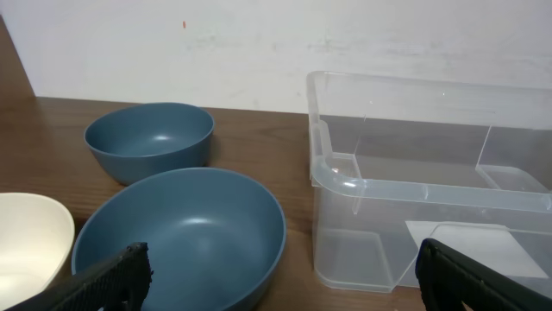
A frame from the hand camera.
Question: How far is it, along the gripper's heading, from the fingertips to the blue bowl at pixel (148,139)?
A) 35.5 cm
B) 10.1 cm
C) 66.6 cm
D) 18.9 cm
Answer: A) 35.5 cm

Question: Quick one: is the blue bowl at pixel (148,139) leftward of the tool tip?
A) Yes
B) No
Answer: A) Yes

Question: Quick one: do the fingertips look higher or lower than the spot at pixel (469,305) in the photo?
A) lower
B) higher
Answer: B) higher

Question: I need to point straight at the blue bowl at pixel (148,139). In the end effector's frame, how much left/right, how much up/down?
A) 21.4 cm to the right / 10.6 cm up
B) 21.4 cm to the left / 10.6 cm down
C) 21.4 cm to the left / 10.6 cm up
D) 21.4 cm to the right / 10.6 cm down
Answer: B) 21.4 cm to the left / 10.6 cm down

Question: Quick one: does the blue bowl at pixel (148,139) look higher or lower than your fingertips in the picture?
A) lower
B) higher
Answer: B) higher

